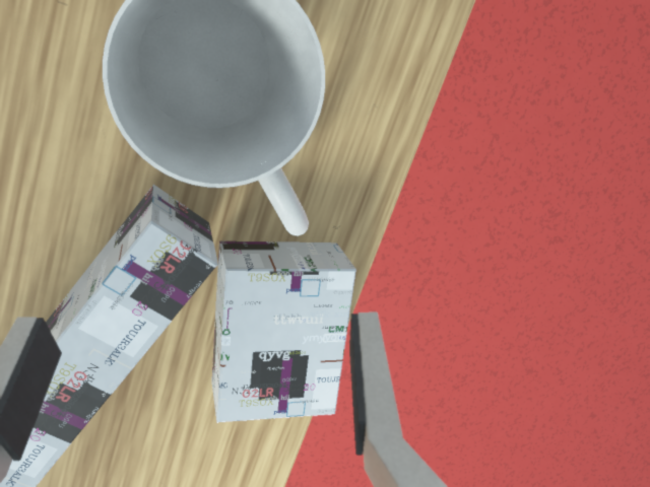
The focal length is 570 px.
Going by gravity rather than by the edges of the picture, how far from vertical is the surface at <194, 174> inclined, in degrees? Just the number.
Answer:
3
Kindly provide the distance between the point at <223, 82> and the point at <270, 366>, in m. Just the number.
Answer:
0.136
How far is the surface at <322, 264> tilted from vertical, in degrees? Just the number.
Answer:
1
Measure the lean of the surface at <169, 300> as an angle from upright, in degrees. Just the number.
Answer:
90
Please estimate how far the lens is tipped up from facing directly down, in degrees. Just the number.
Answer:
26
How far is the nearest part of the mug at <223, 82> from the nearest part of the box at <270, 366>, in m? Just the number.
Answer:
0.021
